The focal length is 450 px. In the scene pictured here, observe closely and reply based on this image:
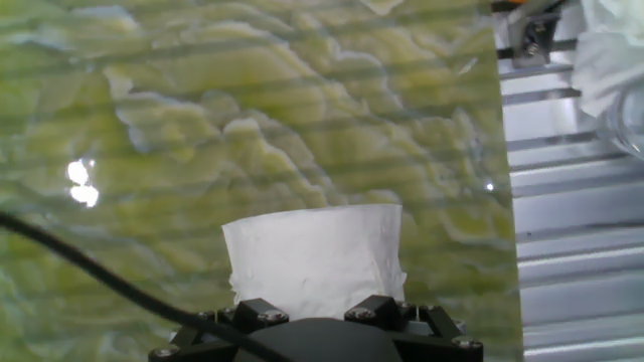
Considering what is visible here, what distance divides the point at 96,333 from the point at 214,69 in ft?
0.845

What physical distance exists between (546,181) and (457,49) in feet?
0.450

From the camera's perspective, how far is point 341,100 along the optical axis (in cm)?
39.1

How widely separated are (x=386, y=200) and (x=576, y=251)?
0.170 m

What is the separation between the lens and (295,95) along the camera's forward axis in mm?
392

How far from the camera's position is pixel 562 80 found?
0.388m

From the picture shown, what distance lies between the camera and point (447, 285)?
39.9 cm

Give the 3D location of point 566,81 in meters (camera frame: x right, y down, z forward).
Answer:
(0.205, -0.081, 0.388)

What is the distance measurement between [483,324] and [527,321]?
0.039 meters

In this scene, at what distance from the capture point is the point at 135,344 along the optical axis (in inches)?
16.10

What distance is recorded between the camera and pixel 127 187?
1.311 ft

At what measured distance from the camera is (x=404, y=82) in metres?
0.390

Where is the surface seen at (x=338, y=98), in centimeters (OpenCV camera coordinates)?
(1.2, -6.8, 39.1)

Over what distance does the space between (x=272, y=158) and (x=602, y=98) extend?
282 mm

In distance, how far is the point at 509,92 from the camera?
39.0 centimetres

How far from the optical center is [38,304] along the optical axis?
40.8cm

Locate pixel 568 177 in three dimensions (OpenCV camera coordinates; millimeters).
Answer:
(209, 1, 394)

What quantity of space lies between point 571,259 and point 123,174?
0.398 m
